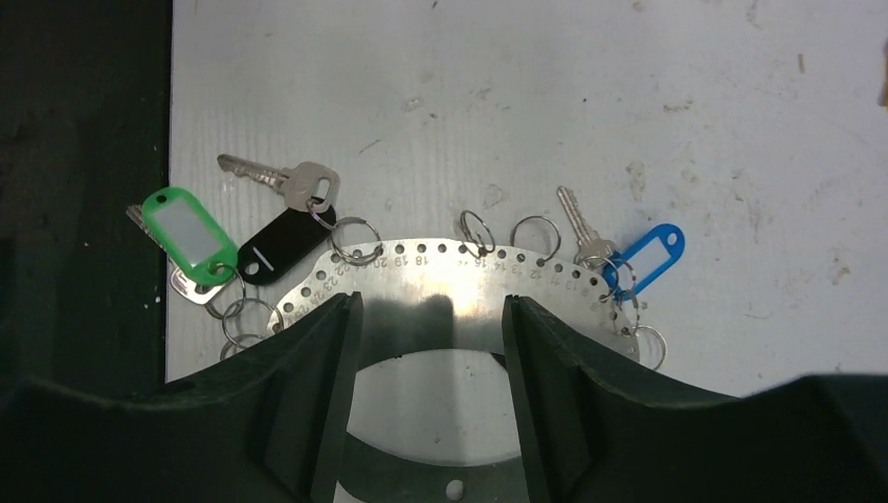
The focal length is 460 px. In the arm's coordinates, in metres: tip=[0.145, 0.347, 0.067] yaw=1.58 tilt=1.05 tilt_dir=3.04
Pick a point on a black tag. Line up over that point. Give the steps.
Black tag: pixel (285, 241)
Going straight down, the gripper lands at: (409, 312)
Gap right in the image ≈ -0.055 m
Gap up in the image ≈ 0.030 m
Image right, in the arm's axes = (cos(yaw), sin(yaw)) = (cos(1.58), sin(1.58)) = (-0.009, 1.000)
Image up, in the arm's axes = (-sin(yaw), cos(yaw)) = (-1.000, -0.009)
Move = gap right · image right + gap up · image up = -0.055 · (-0.009, 1.000) + 0.030 · (-1.000, -0.009) = (-0.030, -0.055) m
New position = tip + move = (0.145, 0.347) + (-0.030, -0.055) = (0.115, 0.292) m
Length of the move = √((-0.030)² + (-0.055)²) = 0.063 m
Lined up already (within 0.02 m)? 0.063 ≥ 0.02, so no
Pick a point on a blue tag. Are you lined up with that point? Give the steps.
Blue tag: pixel (655, 252)
Going straight down, the gripper lands at: (409, 312)
Gap right in the image ≈ 0.126 m
Gap up in the image ≈ 0.031 m
Image right, in the arm's axes = (cos(yaw), sin(yaw)) = (cos(1.58), sin(1.58)) = (-0.009, 1.000)
Image up, in the arm's axes = (-sin(yaw), cos(yaw)) = (-1.000, -0.009)
Move = gap right · image right + gap up · image up = 0.126 · (-0.009, 1.000) + 0.031 · (-1.000, -0.009) = (-0.032, 0.126) m
New position = tip + move = (0.145, 0.347) + (-0.032, 0.126) = (0.113, 0.473) m
Length of the move = √((-0.032)² + 0.126²) = 0.130 m
Lined up (within 0.02 m)? 0.130 ≥ 0.02, so no
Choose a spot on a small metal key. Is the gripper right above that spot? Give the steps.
Small metal key: pixel (596, 248)
Going straight down, the gripper lands at: (409, 312)
Gap right in the image ≈ 0.094 m
Gap up in the image ≈ 0.032 m
Image right, in the arm's axes = (cos(yaw), sin(yaw)) = (cos(1.58), sin(1.58)) = (-0.009, 1.000)
Image up, in the arm's axes = (-sin(yaw), cos(yaw)) = (-1.000, -0.009)
Move = gap right · image right + gap up · image up = 0.094 · (-0.009, 1.000) + 0.032 · (-1.000, -0.009) = (-0.033, 0.094) m
New position = tip + move = (0.145, 0.347) + (-0.033, 0.094) = (0.112, 0.441) m
Length of the move = √((-0.033)² + 0.094²) = 0.100 m
Lined up (within 0.02 m)? 0.100 ≥ 0.02, so no
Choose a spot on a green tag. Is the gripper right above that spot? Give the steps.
Green tag: pixel (193, 238)
Going straight down, the gripper lands at: (409, 312)
Gap right in the image ≈ -0.092 m
Gap up in the image ≈ 0.030 m
Image right, in the arm's axes = (cos(yaw), sin(yaw)) = (cos(1.58), sin(1.58)) = (-0.009, 1.000)
Image up, in the arm's axes = (-sin(yaw), cos(yaw)) = (-1.000, -0.009)
Move = gap right · image right + gap up · image up = -0.092 · (-0.009, 1.000) + 0.030 · (-1.000, -0.009) = (-0.029, -0.092) m
New position = tip + move = (0.145, 0.347) + (-0.029, -0.092) = (0.116, 0.255) m
Length of the move = √((-0.029)² + (-0.092)²) = 0.096 m
Lined up (within 0.02 m)? 0.096 ≥ 0.02, so no
